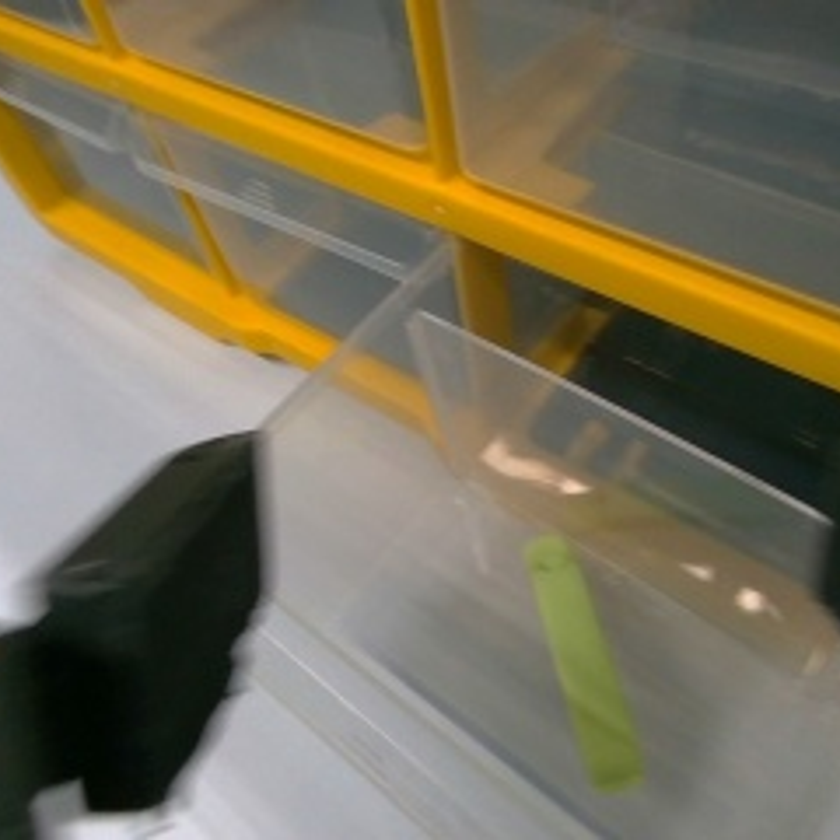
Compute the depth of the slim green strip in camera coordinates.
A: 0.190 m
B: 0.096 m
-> A
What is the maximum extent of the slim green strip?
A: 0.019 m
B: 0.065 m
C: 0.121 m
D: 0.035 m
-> B
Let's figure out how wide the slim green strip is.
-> 0.015 m
